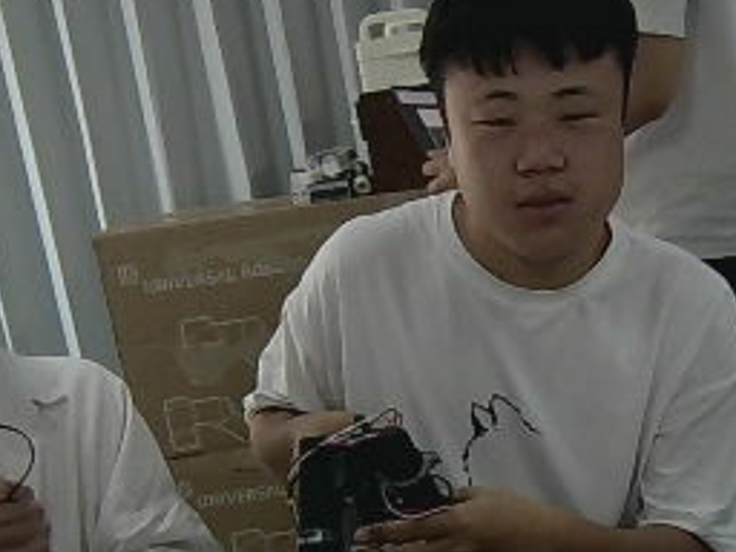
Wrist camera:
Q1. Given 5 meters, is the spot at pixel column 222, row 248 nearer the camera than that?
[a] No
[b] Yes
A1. [b] Yes

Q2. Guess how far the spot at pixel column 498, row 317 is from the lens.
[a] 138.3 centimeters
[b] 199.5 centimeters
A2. [a] 138.3 centimeters

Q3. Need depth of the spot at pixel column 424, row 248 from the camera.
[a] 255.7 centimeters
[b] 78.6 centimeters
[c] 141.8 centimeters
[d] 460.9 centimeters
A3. [c] 141.8 centimeters

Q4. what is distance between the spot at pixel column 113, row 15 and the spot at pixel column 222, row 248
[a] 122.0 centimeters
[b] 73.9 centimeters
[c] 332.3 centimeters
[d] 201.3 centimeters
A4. [b] 73.9 centimeters

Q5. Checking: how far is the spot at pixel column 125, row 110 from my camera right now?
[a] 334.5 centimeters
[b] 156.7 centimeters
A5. [a] 334.5 centimeters

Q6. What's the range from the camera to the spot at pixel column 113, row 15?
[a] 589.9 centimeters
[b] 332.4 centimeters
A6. [b] 332.4 centimeters

